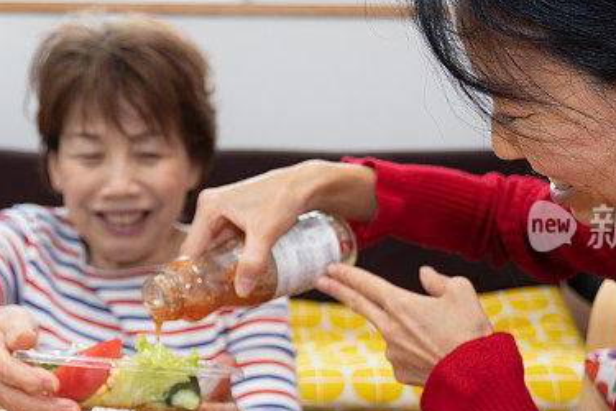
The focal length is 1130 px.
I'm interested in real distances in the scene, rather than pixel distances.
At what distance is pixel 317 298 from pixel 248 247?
172 cm

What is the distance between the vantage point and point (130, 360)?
1.04 meters

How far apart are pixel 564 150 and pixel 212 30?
7.99 ft

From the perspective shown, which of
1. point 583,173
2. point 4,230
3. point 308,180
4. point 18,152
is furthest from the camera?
point 18,152

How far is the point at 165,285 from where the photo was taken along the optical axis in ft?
4.07

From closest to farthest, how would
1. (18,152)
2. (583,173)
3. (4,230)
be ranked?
(583,173)
(4,230)
(18,152)

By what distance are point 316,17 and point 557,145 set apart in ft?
8.02

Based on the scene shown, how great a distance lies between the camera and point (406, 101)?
334 cm

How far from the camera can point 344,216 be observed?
1.40m

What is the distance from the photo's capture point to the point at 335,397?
2377 millimetres

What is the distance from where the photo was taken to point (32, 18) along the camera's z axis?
3258 millimetres

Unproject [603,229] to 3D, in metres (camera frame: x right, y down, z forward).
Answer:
(0.35, 0.03, 1.38)

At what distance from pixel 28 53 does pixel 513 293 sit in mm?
1525

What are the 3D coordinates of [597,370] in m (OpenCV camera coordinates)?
(0.37, 0.21, 1.47)

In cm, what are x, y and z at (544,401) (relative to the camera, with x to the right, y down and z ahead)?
(49, 41, 238)

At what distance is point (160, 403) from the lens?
3.53ft

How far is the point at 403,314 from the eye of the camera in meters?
1.08

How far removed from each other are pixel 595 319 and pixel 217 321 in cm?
56

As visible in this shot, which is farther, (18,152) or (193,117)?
(18,152)

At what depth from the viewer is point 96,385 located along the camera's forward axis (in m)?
1.04

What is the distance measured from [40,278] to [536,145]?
3.29ft

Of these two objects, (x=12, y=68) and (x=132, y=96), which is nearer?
(x=132, y=96)
